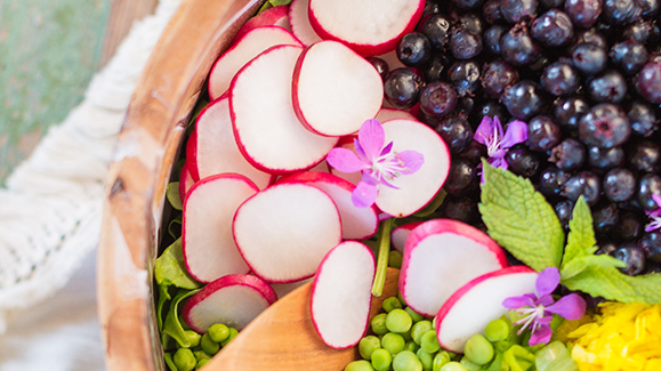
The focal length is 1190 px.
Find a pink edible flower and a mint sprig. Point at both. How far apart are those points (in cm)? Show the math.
Pink edible flower: pixel (373, 162), depth ≈ 33.9 cm
Mint sprig: pixel (550, 249), depth ≈ 33.5 cm
Offset across the image ≈ 5.6 cm
Depth offset = 33.9 - 33.5 = 0.4 cm
Distance = sqrt(offset across the image^2 + depth offset^2) = sqrt(5.6^2 + 0.4^2) = 5.6 cm
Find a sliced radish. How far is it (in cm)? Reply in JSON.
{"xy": [273, 114], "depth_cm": 34.5}
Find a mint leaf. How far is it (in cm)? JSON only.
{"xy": [625, 285], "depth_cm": 33.1}
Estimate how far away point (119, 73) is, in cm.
40.7
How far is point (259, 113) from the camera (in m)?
0.342
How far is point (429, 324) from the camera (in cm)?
34.7
